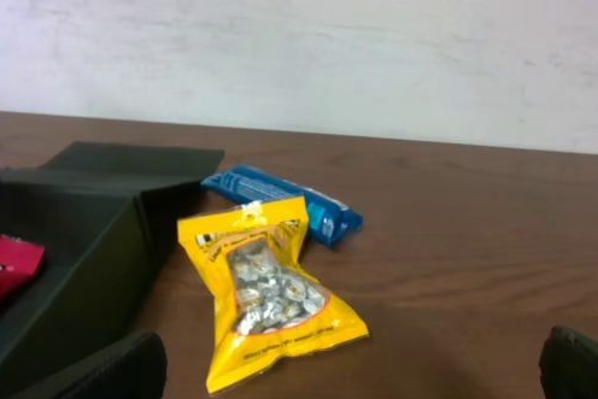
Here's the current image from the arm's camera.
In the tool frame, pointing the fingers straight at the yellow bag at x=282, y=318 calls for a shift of 5 cm to the left and 11 cm down.
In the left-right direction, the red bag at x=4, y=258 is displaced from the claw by 27 cm to the left.
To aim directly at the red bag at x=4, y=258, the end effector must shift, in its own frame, down.
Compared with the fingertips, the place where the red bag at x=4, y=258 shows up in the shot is higher.
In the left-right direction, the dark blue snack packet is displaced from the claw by 11 cm to the left.
